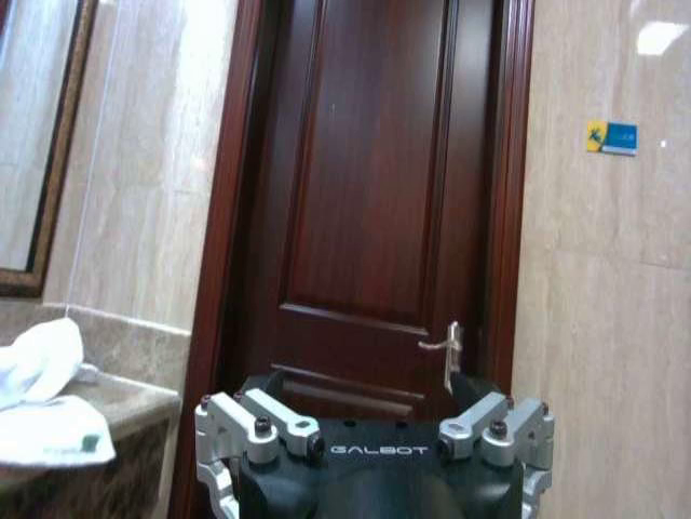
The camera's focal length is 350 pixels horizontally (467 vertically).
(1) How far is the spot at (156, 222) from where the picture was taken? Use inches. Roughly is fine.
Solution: Estimated at 38 inches.
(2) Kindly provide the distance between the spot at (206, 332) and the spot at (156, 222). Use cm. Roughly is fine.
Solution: I get 28 centimeters.
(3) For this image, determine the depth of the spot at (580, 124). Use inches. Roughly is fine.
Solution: That's 35 inches.
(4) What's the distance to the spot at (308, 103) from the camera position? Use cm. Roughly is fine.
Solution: Somewhere near 107 centimeters.
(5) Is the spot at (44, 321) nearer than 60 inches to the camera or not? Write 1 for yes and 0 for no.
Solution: 1
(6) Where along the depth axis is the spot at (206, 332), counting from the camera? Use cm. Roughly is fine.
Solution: Around 90 centimeters.
